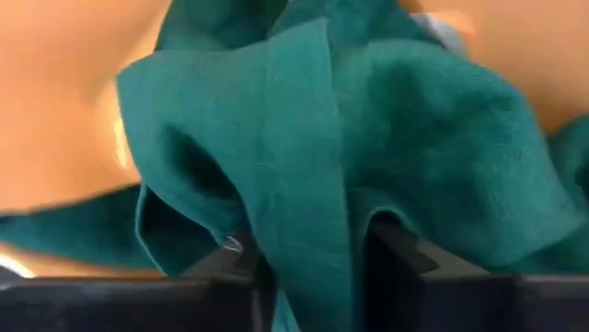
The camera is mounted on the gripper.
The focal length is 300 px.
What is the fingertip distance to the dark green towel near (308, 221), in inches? 1.4
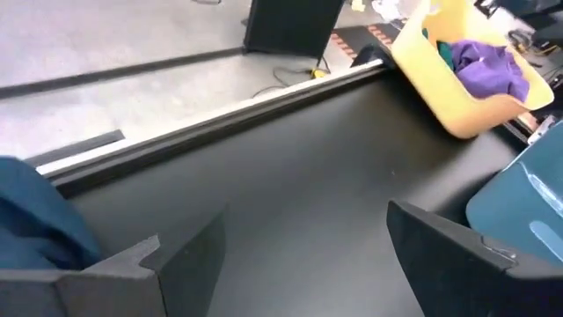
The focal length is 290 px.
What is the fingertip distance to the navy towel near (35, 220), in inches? 9.6
